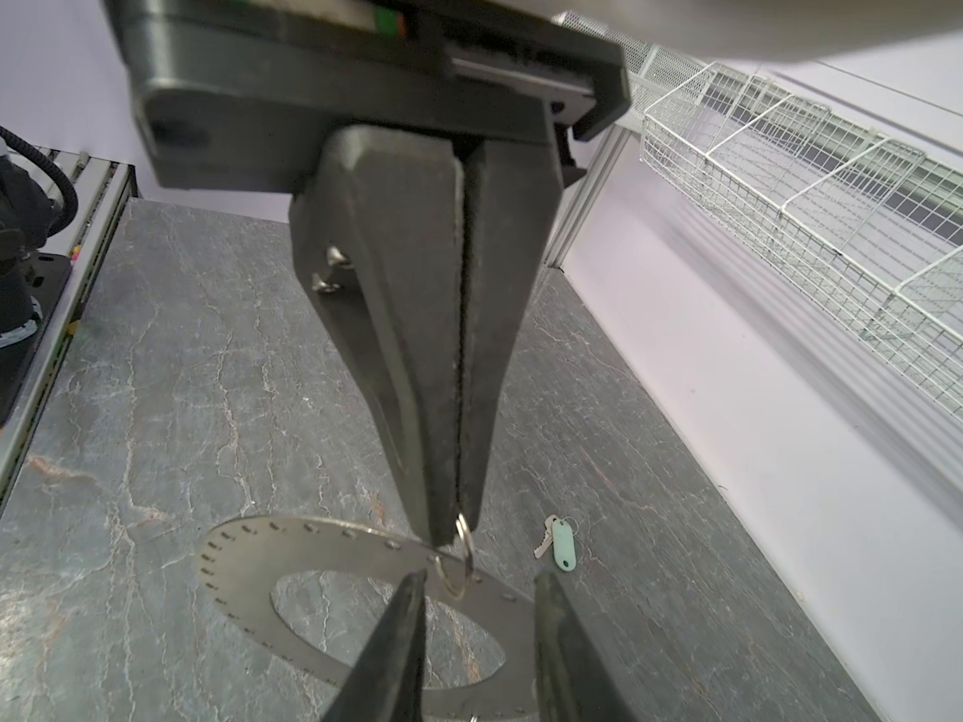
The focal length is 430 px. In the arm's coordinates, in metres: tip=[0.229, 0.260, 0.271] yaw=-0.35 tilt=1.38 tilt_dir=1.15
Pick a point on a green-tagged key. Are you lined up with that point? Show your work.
Green-tagged key: at (563, 533)
Where the gripper would land if lowered vertically: below the image
Gap right in the image ~ 0.189 m
Gap up in the image ~ 0.198 m
Image right, in the arm's axes = (cos(yaw), sin(yaw)) = (cos(-0.35), sin(-0.35)) = (0.939, -0.343)
Image up, in the arm's axes = (-sin(yaw), cos(yaw)) = (0.343, 0.939)
Move = gap right * image right + gap up * image up = 0.189 * (0.939, -0.343) + 0.198 * (0.343, 0.939) = (0.245, 0.121) m
New position = tip + move = (0.229, 0.260) + (0.245, 0.121) = (0.474, 0.381) m
Distance to move = sqrt(0.245**2 + 0.121**2) = 0.273 m
Lined up (within 0.02 m)? 0.273 >= 0.02, so no
